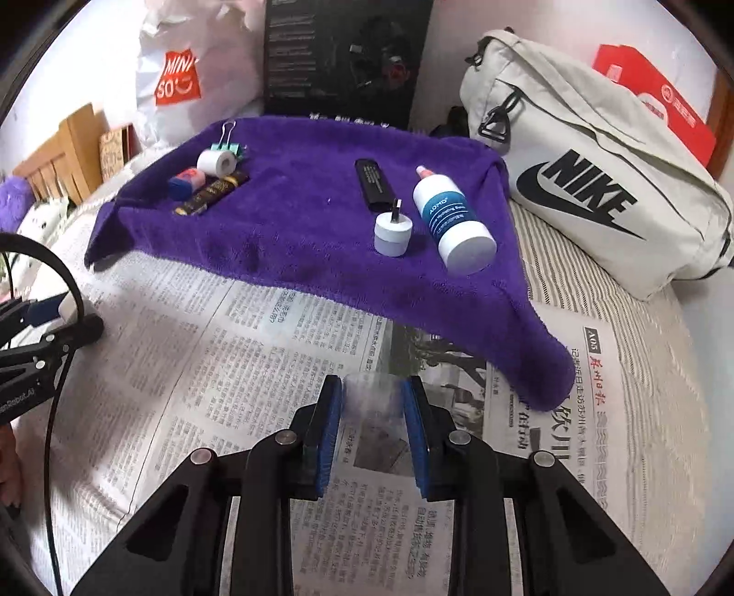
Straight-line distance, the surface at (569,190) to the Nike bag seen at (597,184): 3.0 centimeters.
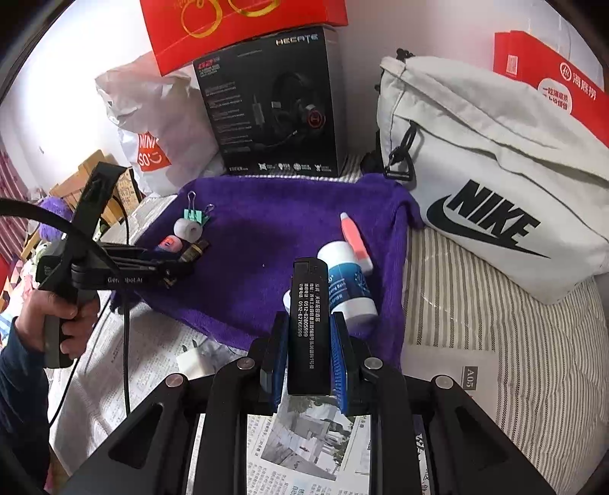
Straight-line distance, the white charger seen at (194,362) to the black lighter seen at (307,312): 11.9 centimeters.
